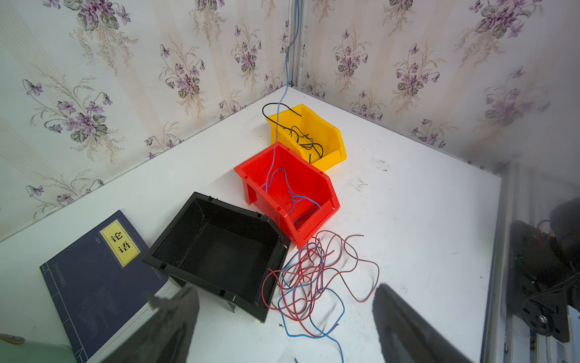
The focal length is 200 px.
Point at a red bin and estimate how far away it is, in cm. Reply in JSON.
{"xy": [303, 183], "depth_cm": 44.0}
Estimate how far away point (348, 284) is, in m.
0.340
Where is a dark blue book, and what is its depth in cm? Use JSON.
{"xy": [99, 279], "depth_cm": 32.1}
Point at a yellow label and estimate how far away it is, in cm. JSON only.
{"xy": [113, 232], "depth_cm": 36.9}
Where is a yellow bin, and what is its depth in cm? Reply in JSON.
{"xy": [307, 134], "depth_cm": 57.1}
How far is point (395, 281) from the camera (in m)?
0.345
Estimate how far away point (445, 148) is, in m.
0.645
